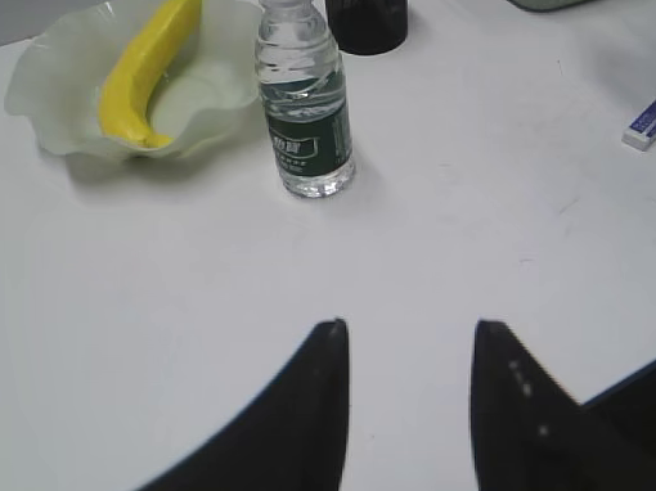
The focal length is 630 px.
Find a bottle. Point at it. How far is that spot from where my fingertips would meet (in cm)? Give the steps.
Where the fingertips would meet: pixel (409, 383), depth ≈ 12.0 cm
Bottle: pixel (299, 64), depth ≈ 39.9 cm
Ahead = object depth - fingertip depth = 39.9 - 12.0 = 27.9 cm
Right of the fingertips ≈ -6.3 cm
Down from the fingertips ≈ -11.8 cm
Distance = sqrt(ahead^2 + right^2 + down^2) = sqrt(27.9^2 + (-6.3)^2 + (-11.8)^2) = 30.9 cm
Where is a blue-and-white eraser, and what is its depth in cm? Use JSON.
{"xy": [650, 124], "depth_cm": 50.9}
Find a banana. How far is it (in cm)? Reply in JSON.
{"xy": [130, 84], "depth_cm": 52.4}
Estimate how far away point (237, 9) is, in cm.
57.8
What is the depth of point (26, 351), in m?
0.40
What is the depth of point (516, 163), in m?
0.50
